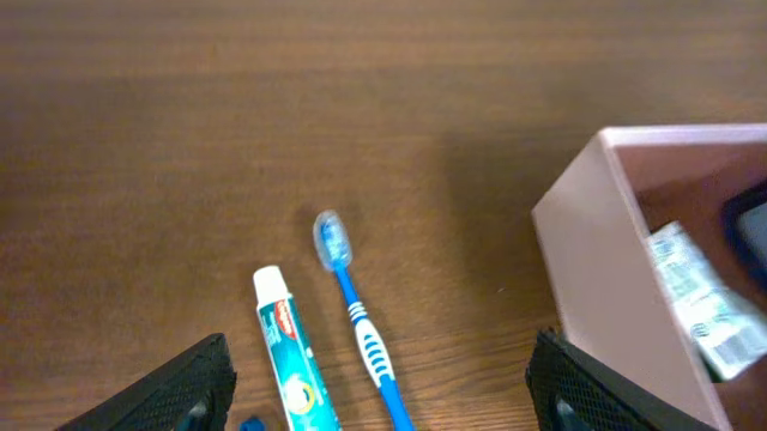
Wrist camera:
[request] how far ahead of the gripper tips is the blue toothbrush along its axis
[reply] 14.3 centimetres.
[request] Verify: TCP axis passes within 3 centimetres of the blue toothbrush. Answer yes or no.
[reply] No.
